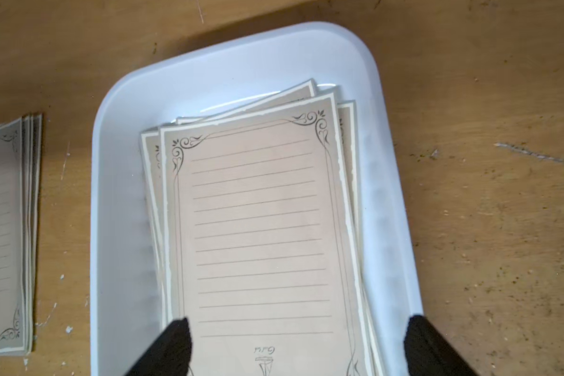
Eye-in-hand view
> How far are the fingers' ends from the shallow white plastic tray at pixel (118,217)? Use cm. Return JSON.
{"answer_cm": 23.9}
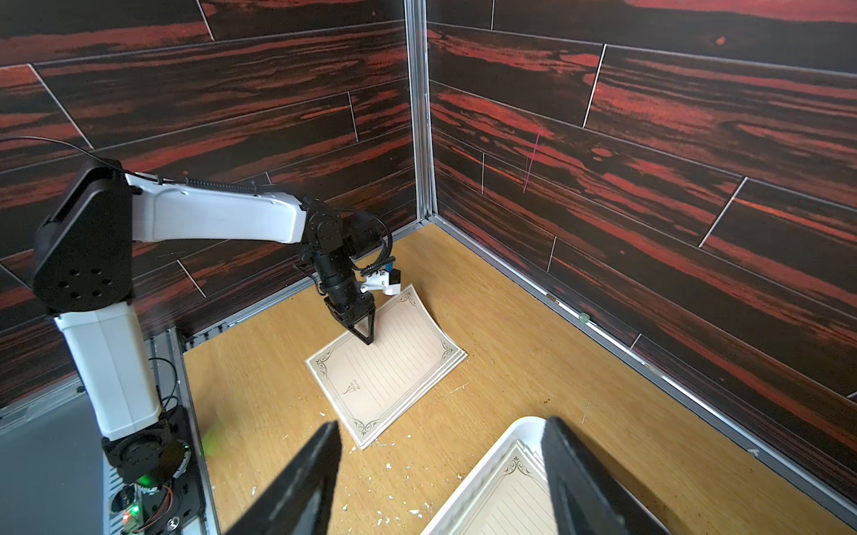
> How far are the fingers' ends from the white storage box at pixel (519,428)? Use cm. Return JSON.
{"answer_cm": 43.9}
